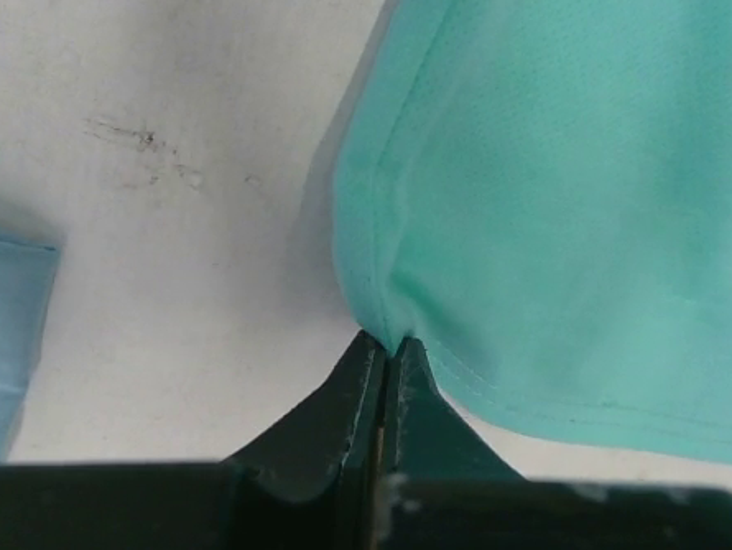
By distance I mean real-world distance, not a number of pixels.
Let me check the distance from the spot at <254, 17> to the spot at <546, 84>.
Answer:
5.7 cm
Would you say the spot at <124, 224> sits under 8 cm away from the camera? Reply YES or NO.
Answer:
NO
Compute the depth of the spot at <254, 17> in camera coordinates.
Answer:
11.7 cm
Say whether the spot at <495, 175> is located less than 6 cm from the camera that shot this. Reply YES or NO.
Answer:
NO
